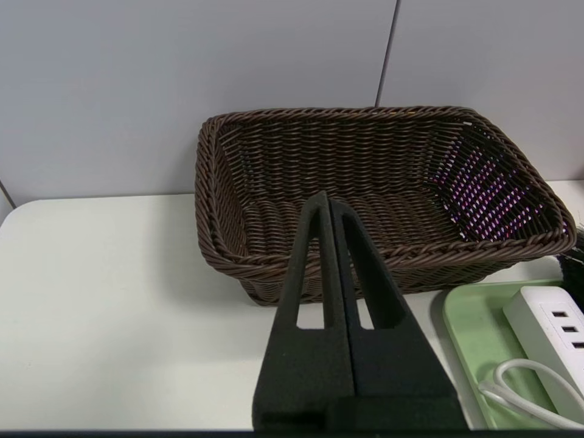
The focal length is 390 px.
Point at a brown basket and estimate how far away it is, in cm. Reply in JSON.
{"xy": [380, 165], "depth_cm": 44.3}
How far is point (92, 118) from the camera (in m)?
0.385
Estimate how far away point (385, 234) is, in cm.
41.3
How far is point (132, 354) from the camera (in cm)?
31.9
